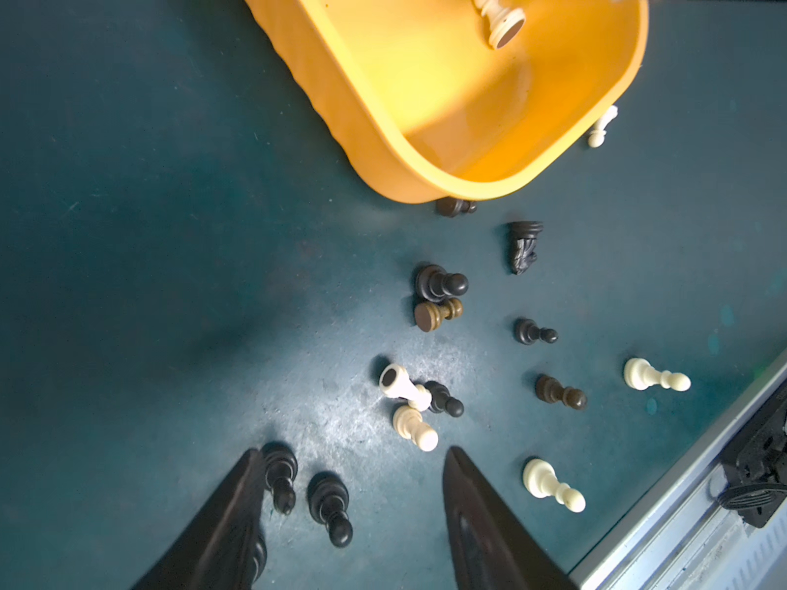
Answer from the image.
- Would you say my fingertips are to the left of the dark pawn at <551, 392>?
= yes
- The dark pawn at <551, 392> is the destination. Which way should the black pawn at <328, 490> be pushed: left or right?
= right
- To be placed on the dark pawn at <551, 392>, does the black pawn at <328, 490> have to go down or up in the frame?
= up
